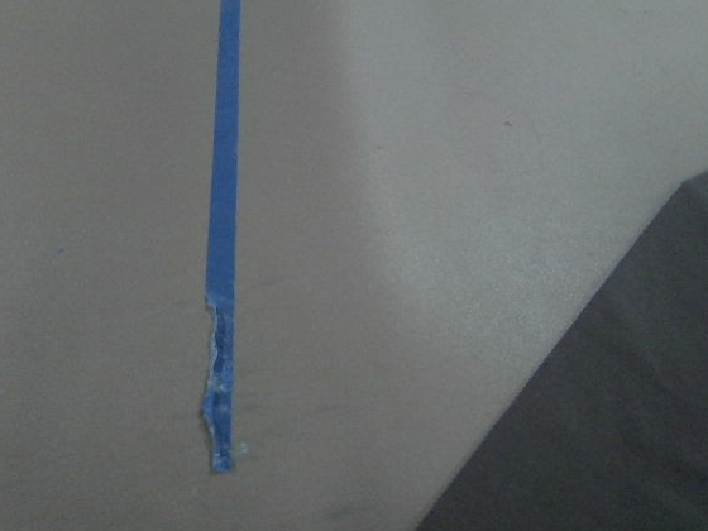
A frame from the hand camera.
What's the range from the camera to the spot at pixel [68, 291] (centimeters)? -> 19.9cm
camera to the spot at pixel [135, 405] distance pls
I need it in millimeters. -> 178mm
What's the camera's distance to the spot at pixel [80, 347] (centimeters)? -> 18.7cm
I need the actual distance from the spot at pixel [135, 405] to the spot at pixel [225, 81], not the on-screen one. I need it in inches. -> 6.0in
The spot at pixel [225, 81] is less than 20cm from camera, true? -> no
